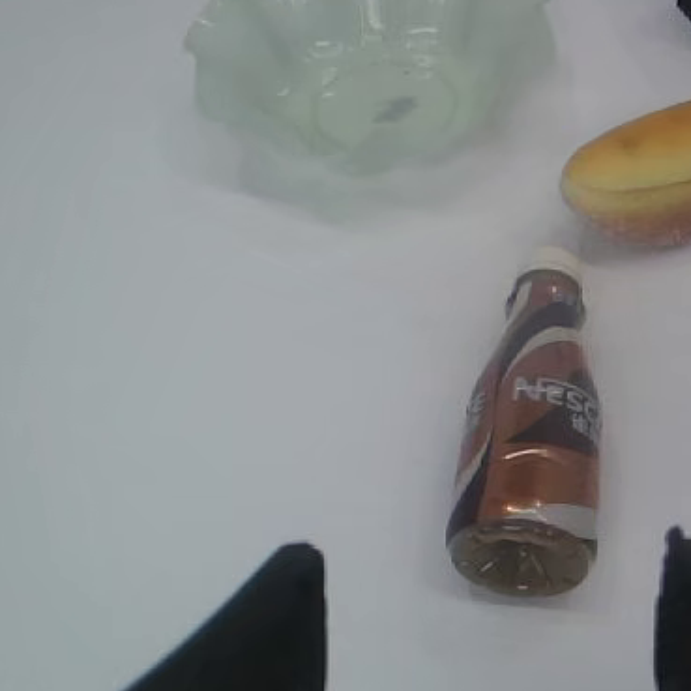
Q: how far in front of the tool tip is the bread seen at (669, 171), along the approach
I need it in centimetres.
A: 34.7 cm
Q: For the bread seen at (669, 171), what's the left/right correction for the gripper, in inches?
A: 3.5 in to the right
